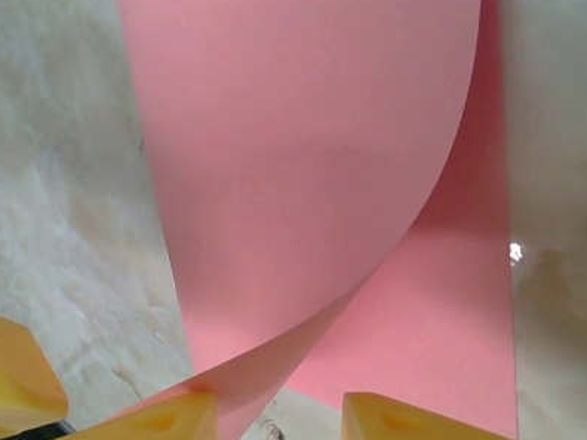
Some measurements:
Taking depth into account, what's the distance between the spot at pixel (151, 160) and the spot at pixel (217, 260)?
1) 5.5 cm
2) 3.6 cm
2) 3.6 cm
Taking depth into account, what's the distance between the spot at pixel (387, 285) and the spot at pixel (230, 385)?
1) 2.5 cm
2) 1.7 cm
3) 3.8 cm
3) 3.8 cm
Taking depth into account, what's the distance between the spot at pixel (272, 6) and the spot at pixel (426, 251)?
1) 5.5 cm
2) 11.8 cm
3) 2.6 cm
1) 5.5 cm
